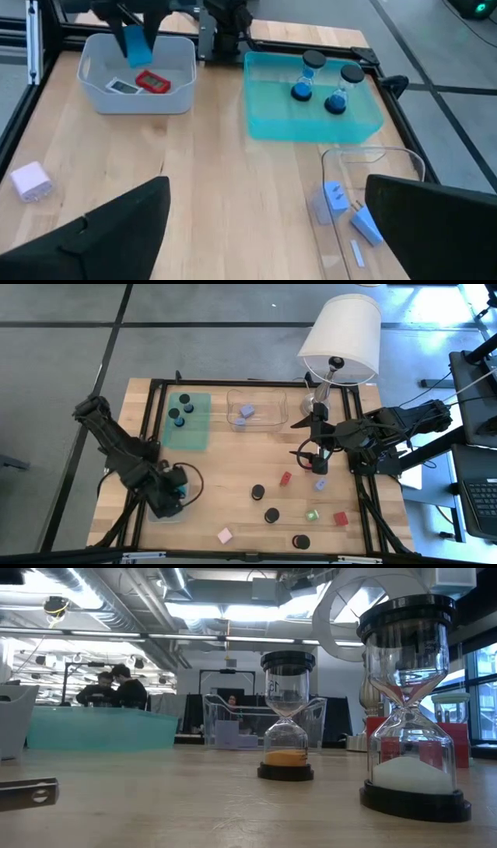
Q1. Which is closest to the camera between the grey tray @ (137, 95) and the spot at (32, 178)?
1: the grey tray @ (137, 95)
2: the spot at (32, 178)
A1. 2

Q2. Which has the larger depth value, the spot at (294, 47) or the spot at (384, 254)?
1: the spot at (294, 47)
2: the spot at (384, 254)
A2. 1

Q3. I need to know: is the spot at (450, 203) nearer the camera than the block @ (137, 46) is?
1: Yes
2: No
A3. 1

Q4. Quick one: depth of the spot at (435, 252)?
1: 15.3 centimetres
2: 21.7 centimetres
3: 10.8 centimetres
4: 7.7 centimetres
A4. 4

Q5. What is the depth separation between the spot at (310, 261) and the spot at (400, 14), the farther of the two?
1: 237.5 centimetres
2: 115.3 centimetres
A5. 1

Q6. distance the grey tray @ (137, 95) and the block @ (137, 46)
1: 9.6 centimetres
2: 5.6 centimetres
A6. 1

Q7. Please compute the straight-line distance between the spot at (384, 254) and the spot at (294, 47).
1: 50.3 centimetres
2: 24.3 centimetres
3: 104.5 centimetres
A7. 1

